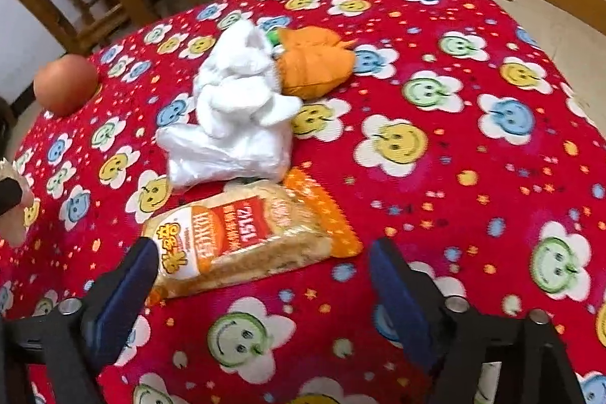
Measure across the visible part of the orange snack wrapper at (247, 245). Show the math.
True span ≈ 4.4 cm
Opposite edges: (233, 187), (256, 279)
Apparent span = sqrt((256 - 233)^2 + (279 - 187)^2) = 95 px
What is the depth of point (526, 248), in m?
0.10
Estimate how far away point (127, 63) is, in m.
0.33
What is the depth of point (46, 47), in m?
1.85
